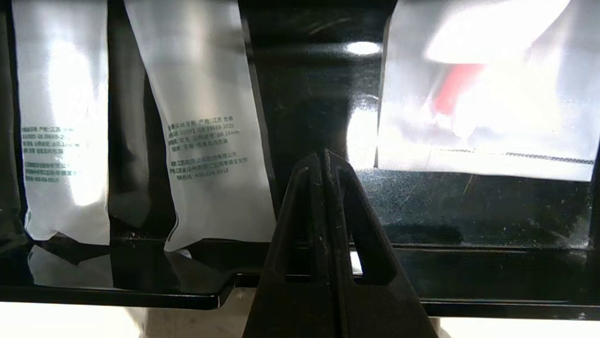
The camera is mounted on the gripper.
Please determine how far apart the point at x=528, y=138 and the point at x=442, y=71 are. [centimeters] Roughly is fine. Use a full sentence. A string stretched from the point at x=528, y=138 to the point at x=442, y=71 would measure 5 cm.
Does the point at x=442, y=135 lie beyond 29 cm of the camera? no
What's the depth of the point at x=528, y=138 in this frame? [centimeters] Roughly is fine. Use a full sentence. The point at x=528, y=138 appears at a camera distance of 15 cm.
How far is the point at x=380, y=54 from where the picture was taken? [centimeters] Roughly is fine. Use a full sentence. The estimated depth of the point at x=380, y=54 from the camera is 15 cm.
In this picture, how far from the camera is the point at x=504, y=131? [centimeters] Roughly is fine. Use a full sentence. The distance between the lens and the point at x=504, y=131 is 15 cm.
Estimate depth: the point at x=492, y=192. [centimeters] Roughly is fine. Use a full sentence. The point at x=492, y=192 appears at a camera distance of 16 cm.
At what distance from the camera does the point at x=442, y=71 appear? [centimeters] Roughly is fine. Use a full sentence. The point at x=442, y=71 is at a depth of 15 cm.
